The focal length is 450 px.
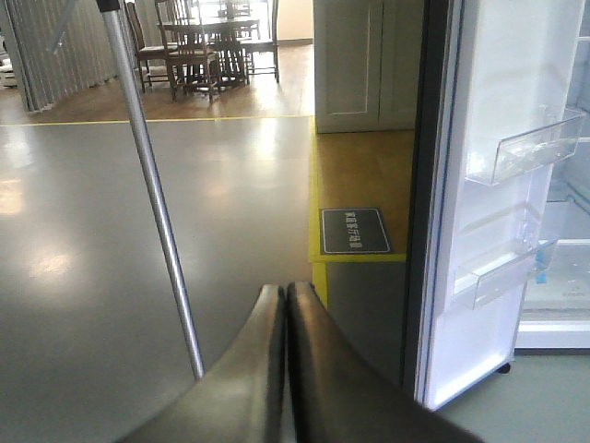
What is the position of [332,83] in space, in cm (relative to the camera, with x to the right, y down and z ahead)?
(36.7, -88.8, 343.0)

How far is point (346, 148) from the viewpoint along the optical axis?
10.474 feet

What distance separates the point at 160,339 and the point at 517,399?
1.051 m

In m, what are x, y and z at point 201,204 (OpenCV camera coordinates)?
(-0.442, 0.014, 2.459)

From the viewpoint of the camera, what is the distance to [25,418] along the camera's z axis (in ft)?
4.062

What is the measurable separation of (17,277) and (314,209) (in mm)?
1347

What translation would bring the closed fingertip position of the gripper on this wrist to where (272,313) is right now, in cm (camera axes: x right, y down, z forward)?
(-0.3, -0.6, -2.3)

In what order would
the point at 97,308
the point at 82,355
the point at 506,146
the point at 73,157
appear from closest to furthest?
1. the point at 506,146
2. the point at 82,355
3. the point at 97,308
4. the point at 73,157

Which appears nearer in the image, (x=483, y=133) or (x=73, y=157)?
(x=483, y=133)

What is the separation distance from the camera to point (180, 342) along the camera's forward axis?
1467mm

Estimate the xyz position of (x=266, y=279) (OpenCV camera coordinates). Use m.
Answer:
(-0.064, 0.299, 1.765)

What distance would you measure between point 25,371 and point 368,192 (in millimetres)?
1731

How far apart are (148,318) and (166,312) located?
0.203 feet

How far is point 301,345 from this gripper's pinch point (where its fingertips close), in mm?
34

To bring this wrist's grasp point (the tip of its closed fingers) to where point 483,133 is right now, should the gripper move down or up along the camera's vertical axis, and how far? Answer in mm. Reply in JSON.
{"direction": "up", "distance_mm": 157}

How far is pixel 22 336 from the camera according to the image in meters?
1.558

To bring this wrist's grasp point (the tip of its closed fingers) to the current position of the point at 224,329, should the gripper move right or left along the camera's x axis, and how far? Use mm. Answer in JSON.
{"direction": "left", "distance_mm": 195}

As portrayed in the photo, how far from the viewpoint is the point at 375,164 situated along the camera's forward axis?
112.59 inches

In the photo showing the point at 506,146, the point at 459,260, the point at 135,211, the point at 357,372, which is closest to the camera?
the point at 357,372

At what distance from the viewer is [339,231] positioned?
6.825 ft

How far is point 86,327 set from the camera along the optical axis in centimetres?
157.8

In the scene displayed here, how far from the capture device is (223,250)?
6.549 ft

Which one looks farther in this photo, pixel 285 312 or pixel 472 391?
pixel 472 391

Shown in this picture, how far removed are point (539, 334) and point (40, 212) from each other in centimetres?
238.6

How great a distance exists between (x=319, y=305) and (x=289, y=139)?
339.1 cm

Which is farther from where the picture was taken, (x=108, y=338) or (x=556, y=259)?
(x=108, y=338)

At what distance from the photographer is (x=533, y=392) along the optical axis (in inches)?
47.22
